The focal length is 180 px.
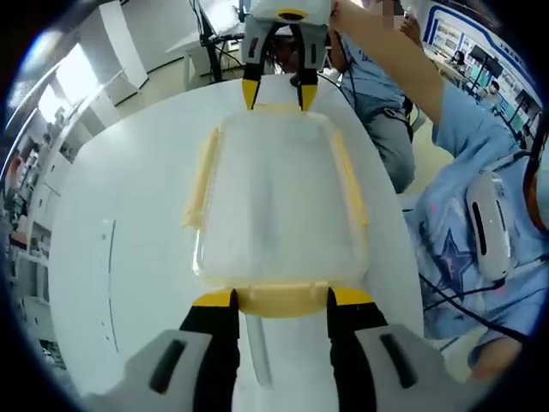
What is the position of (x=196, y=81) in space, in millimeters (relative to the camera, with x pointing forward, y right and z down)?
(1911, -1158, -1741)

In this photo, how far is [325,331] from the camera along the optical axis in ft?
0.618

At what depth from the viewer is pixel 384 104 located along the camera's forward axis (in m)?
0.662

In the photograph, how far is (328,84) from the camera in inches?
16.40

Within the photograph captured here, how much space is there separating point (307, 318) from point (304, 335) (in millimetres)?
25

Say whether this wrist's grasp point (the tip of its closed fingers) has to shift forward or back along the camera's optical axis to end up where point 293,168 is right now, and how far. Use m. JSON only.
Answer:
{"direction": "forward", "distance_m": 0.033}

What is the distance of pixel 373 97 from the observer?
2.188 ft

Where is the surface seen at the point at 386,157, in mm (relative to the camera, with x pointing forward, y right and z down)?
(611, 424, -189)

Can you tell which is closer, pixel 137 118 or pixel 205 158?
pixel 205 158

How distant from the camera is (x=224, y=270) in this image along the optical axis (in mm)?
117

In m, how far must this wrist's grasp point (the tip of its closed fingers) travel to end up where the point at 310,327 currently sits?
0.134

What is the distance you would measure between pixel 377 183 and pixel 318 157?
0.174 m

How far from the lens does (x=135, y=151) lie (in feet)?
1.142

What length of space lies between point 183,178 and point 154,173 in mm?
85

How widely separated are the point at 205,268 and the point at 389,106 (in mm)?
953

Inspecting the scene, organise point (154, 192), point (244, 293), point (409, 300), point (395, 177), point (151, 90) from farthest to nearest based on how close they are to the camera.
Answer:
point (151, 90) → point (395, 177) → point (154, 192) → point (409, 300) → point (244, 293)

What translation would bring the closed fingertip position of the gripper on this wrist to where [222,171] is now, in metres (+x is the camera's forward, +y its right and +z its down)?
(0.031, -0.048, -0.081)

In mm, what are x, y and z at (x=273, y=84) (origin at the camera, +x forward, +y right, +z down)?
(420, -17, -332)

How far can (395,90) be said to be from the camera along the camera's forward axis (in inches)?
25.17

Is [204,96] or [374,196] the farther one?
[204,96]

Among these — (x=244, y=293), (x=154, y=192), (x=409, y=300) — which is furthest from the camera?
(x=154, y=192)

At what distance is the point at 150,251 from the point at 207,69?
2.664m

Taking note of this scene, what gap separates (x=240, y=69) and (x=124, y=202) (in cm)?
246.4

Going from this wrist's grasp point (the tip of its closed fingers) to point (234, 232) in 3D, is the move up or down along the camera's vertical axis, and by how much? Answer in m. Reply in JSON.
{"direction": "up", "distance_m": 0.030}

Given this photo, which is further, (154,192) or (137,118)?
(137,118)

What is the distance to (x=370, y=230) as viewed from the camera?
0.243 m

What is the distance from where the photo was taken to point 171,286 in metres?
0.218
